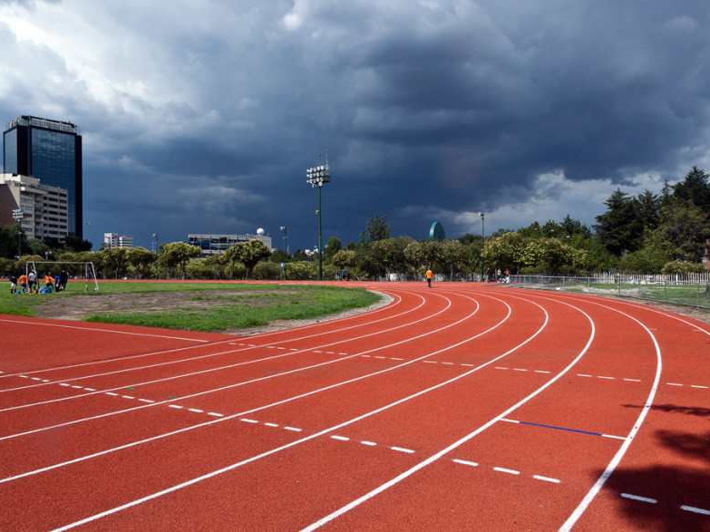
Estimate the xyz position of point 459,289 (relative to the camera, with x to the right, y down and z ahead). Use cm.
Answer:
(855, 194, 3718)

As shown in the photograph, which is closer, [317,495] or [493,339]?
[317,495]

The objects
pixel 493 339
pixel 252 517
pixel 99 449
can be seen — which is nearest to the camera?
pixel 252 517

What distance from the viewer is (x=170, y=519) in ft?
12.3

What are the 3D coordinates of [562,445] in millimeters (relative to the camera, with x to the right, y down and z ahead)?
(2374, 2053, 5145)

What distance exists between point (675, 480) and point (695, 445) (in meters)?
1.20

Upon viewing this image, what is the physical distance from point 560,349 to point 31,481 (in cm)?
1066

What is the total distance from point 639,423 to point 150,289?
39.9 m

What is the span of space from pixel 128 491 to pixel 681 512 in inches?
188

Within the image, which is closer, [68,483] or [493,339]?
[68,483]

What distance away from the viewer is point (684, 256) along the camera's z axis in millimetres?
55207

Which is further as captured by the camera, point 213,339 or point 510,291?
point 510,291

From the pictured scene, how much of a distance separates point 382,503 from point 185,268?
7859 cm

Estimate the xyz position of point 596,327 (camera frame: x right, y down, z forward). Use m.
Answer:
(8.02, 2.05, 14.93)

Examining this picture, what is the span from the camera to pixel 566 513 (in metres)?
3.71

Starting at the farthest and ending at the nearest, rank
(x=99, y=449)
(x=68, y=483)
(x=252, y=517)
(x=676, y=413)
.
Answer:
(x=676, y=413), (x=99, y=449), (x=68, y=483), (x=252, y=517)

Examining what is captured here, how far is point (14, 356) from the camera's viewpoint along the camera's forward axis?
1130cm

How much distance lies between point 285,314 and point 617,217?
73737 millimetres

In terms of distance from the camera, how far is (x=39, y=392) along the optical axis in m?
7.91

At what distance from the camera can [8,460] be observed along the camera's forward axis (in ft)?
16.4

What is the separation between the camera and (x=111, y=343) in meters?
13.1

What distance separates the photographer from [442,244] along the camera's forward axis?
6194 cm

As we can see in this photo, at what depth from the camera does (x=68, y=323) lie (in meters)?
17.6
